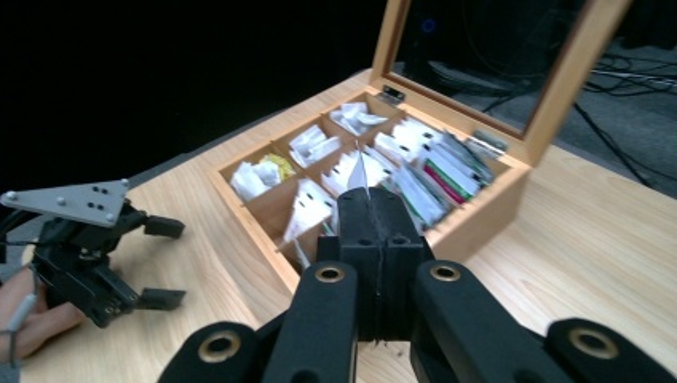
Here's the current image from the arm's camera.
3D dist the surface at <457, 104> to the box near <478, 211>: 13.0 centimeters
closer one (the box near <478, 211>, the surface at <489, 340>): the surface at <489, 340>
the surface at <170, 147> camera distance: 112.3 centimeters
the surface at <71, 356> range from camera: 32.8 centimeters
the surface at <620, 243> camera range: 32.1 centimeters
